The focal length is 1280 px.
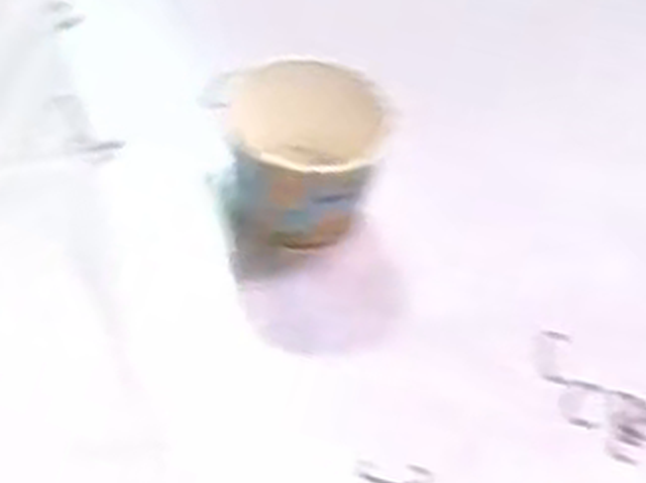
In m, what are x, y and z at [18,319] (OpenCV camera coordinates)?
(-0.160, 0.041, 0.669)

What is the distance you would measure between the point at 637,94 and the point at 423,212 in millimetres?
206

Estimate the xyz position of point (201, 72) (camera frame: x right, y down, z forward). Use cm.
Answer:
(-8.0, -11.1, 84.1)

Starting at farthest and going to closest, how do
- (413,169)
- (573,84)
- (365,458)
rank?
(573,84) > (413,169) > (365,458)

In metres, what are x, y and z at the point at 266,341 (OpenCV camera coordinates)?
(-0.030, 0.054, 0.687)

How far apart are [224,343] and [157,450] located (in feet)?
0.259

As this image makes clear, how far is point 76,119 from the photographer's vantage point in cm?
78.4

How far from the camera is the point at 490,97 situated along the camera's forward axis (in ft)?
2.813

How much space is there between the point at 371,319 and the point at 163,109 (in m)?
0.211

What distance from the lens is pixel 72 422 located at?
0.632 metres

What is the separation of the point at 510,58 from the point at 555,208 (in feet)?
0.474

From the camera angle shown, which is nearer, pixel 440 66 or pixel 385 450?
pixel 385 450

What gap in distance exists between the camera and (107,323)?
0.676 m

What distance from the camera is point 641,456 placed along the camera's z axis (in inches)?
26.09

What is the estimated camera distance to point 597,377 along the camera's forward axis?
69.2cm

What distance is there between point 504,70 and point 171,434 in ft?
1.242

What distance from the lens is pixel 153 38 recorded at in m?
0.853

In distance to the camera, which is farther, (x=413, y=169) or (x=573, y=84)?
(x=573, y=84)

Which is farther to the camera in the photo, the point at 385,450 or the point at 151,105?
the point at 151,105

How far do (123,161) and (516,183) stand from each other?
0.242 metres

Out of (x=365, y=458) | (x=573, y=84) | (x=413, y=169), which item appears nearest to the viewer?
(x=365, y=458)

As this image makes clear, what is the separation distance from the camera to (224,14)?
88.1cm

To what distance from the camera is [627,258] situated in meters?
0.761
